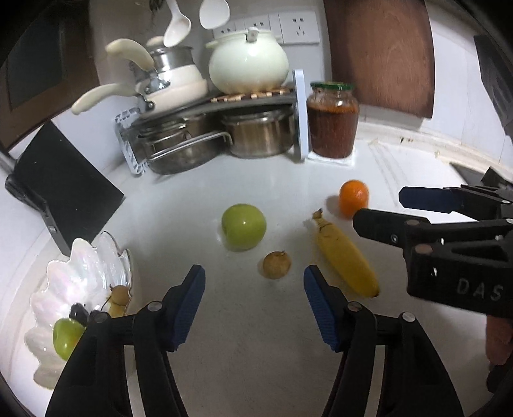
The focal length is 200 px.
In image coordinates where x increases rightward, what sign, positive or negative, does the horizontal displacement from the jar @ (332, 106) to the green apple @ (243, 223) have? negative
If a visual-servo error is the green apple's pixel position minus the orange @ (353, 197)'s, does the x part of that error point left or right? left
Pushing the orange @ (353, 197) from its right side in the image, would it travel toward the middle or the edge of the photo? the middle
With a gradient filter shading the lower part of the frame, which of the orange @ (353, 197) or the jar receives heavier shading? the orange
